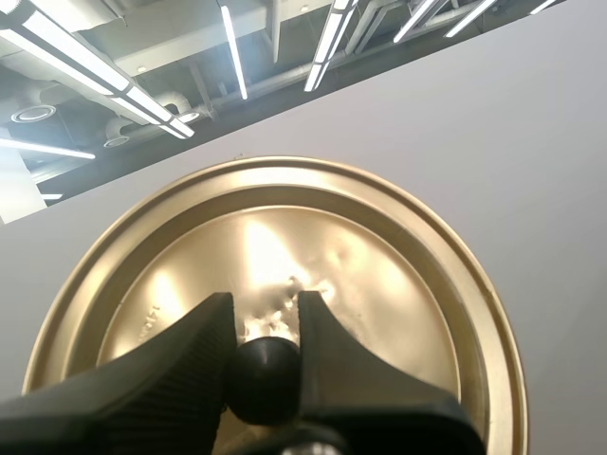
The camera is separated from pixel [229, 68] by 159 inches.
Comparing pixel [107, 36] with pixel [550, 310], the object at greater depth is pixel [107, 36].
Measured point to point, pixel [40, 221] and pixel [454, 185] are 20 inches apart.
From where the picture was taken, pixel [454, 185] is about 19 inches away.
